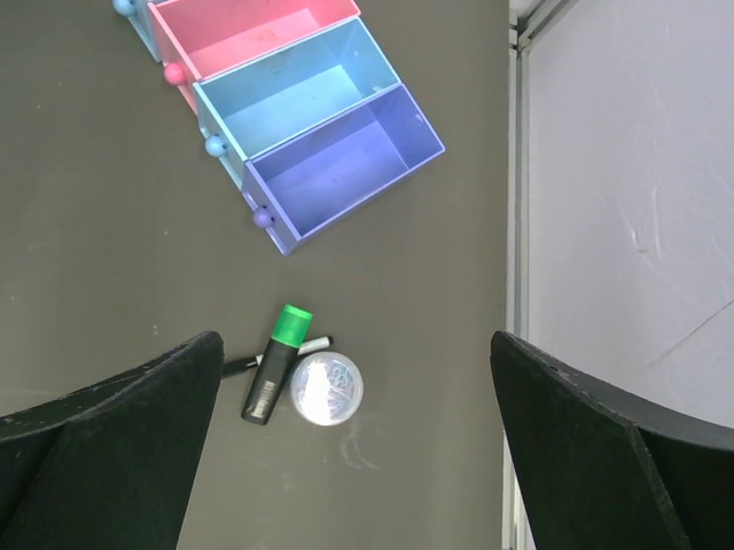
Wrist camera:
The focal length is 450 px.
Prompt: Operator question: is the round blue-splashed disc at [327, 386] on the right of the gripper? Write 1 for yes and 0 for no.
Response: 0

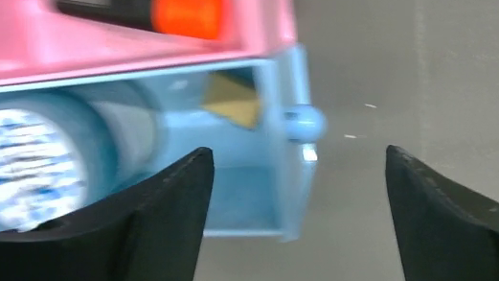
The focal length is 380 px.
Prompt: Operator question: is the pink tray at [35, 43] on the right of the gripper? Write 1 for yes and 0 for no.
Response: 0

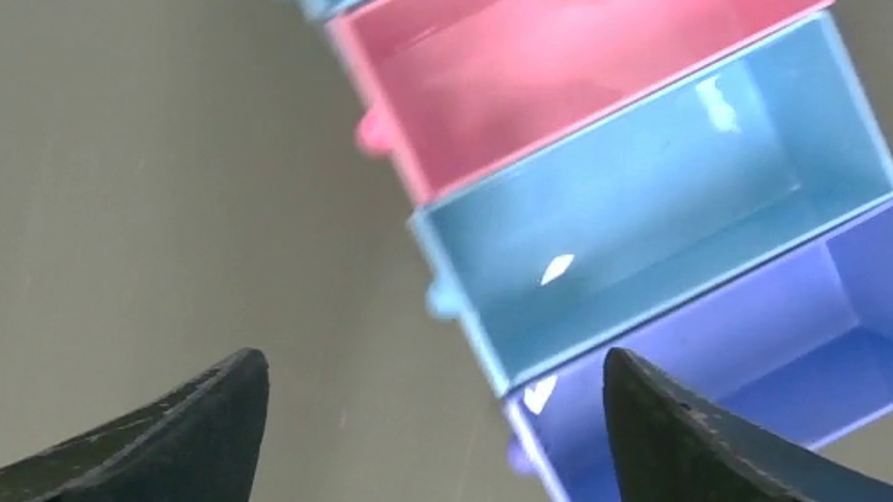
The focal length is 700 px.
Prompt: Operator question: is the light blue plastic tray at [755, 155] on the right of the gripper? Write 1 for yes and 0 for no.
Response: 1

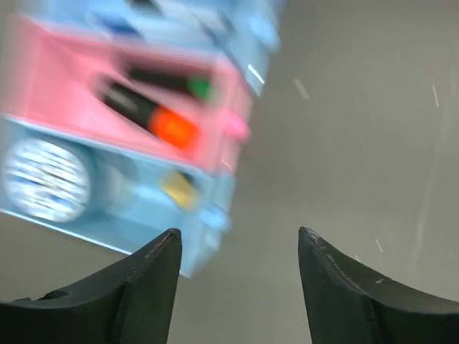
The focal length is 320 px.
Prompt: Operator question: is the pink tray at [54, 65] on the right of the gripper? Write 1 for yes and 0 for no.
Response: 0

